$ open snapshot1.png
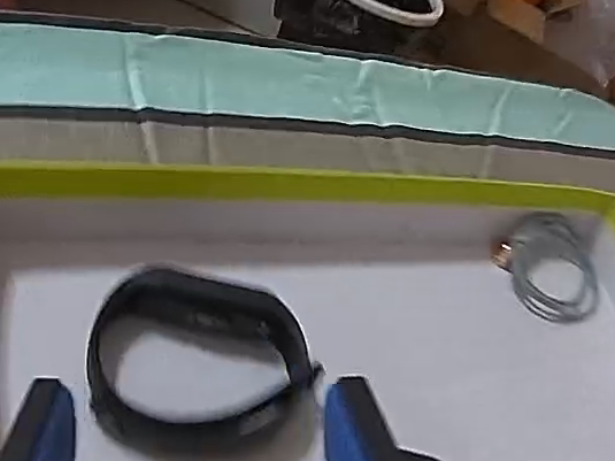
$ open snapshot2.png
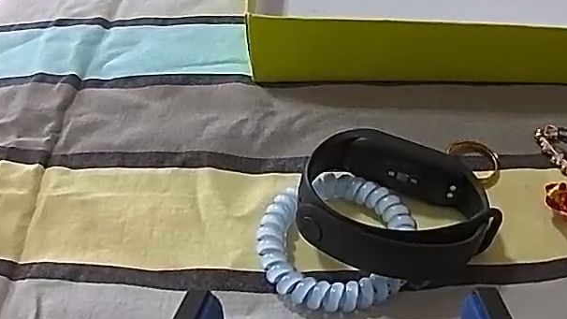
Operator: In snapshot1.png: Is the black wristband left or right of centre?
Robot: left
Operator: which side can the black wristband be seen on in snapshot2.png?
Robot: right
